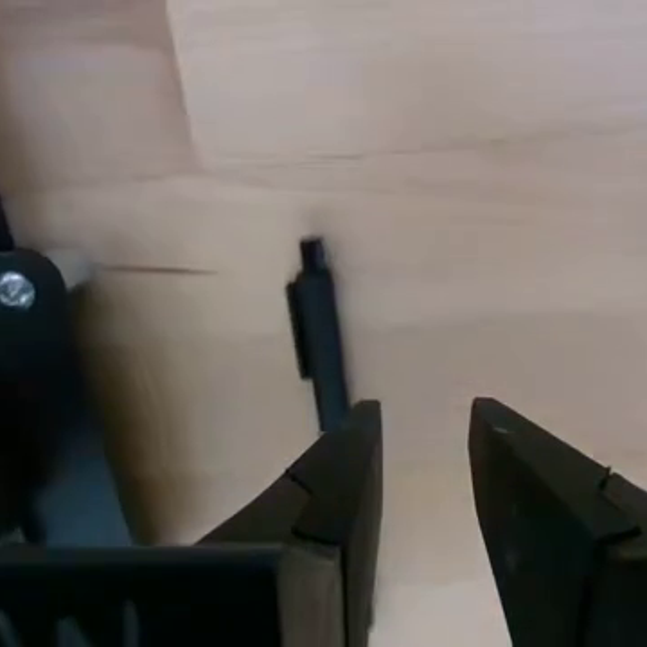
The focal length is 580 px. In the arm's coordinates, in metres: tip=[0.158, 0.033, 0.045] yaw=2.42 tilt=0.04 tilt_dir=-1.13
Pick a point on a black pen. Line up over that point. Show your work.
Black pen: pixel (319, 336)
Spot straight below the gripper: (412, 324)
Offset right in the picture ≈ -0.026 m
Offset up in the picture ≈ -0.003 m
Picture right, in the arm's axes = (cos(yaw), sin(yaw)) = (cos(2.42), sin(2.42)) = (-0.751, 0.661)
Picture up, in the arm's axes = (-sin(yaw), cos(yaw)) = (-0.661, -0.751)
Move = offset right · picture right + offset up · picture up = -0.026 · (-0.751, 0.661) + (-0.003) · (-0.661, -0.751) = (0.022, -0.015) m
Goal = tip + move = (0.158, 0.033) + (0.022, -0.015) = (0.180, 0.018) m
Distance to move = √(0.022² + (-0.015)²) = 0.027 m
Lined up already (within 0.02 m)? 0.027 ≥ 0.02, so no
